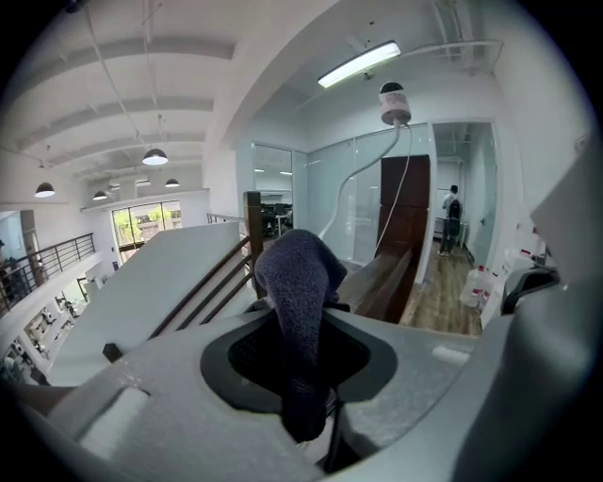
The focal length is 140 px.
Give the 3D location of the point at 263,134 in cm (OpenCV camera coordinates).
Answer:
(-72.2, -206.0, 236.3)

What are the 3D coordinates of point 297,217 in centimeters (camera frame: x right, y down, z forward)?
(-7.4, -51.2, 335.2)

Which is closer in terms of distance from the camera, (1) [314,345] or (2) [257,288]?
(1) [314,345]

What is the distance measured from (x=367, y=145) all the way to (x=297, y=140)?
158.4 centimetres

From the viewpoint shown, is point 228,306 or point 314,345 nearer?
point 314,345

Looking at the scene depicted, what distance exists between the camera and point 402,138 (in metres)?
1.638

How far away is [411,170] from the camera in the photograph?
0.321 m

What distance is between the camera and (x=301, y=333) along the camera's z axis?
8.1cm

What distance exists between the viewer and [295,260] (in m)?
0.094

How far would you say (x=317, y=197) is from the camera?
3.250 meters

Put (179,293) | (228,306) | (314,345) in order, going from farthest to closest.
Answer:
1. (228,306)
2. (179,293)
3. (314,345)

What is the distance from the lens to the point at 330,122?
246.1 centimetres

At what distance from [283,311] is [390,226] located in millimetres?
436

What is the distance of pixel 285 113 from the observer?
2.508 meters

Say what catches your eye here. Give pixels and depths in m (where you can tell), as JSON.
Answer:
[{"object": "rail", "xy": [377, 281]}, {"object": "cloth", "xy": [296, 281], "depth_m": 0.090}]

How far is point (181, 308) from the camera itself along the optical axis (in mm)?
1119

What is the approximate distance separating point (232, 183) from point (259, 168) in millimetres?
730

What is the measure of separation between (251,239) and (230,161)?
6.243 feet
